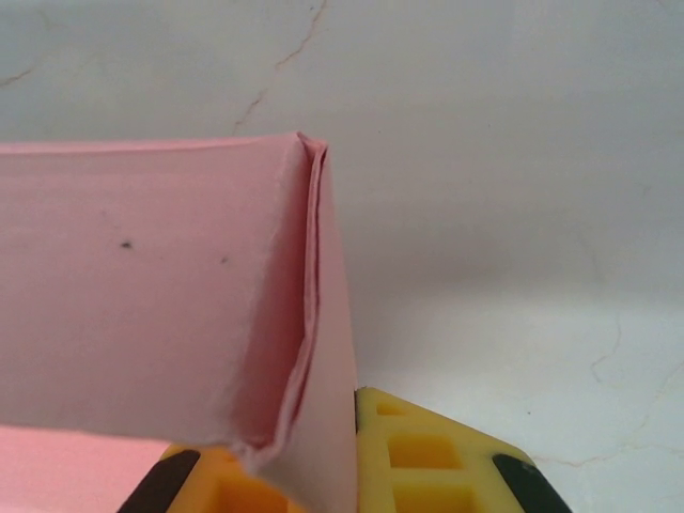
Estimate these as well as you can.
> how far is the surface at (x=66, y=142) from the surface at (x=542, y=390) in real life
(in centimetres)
~23.0 cm.
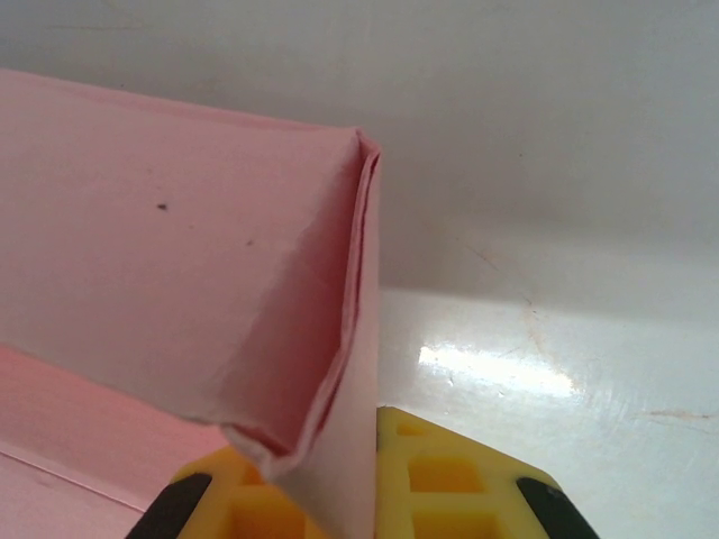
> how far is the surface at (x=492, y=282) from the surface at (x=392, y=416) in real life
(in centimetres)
~4.9 cm.
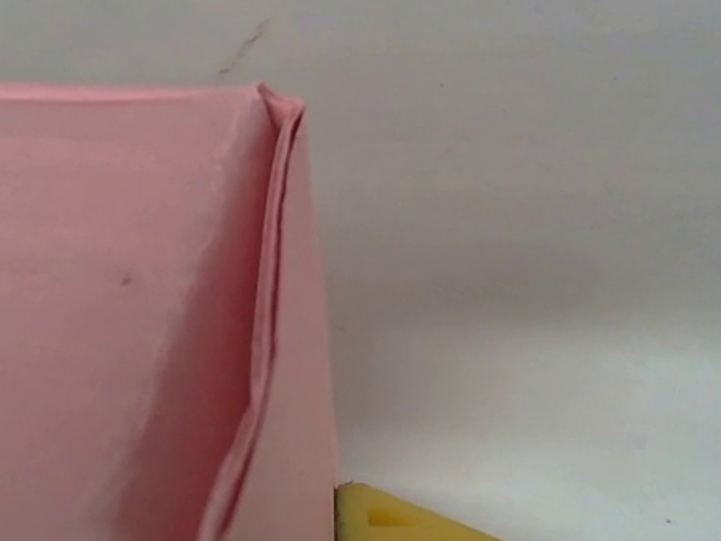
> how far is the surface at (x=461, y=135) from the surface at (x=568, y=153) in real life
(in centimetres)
~2.5 cm.
